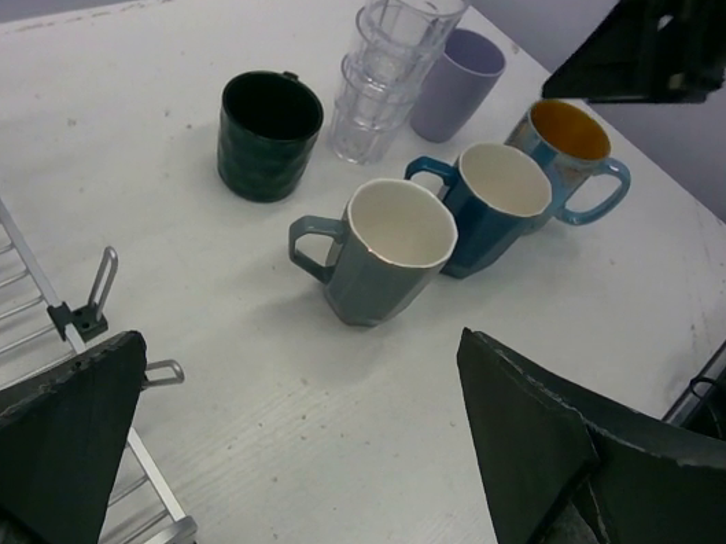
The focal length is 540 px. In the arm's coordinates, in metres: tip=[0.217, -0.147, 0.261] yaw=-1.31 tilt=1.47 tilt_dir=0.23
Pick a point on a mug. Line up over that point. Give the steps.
Mug: pixel (394, 235)
Where the gripper would land: (219, 535)
Gap right in the picture ≈ 0.107 m
Gap up in the picture ≈ 0.205 m
Picture right, in the arm's axes = (cos(yaw), sin(yaw)) = (cos(-1.31), sin(-1.31)) = (0.258, -0.966)
Picture up, in the arm's axes = (-sin(yaw), cos(yaw)) = (0.966, 0.258)
Move = gap right × picture right + gap up × picture up = 0.107 × (0.258, -0.966) + 0.205 × (0.966, 0.258) = (0.226, -0.050) m
Target = tip + move = (0.217, -0.147) + (0.226, -0.050) = (0.443, -0.197) m
Length of the move = √(0.226² + (-0.050)²) = 0.231 m
Lined up already (within 0.02 m)? 0.231 ≥ 0.02, so no
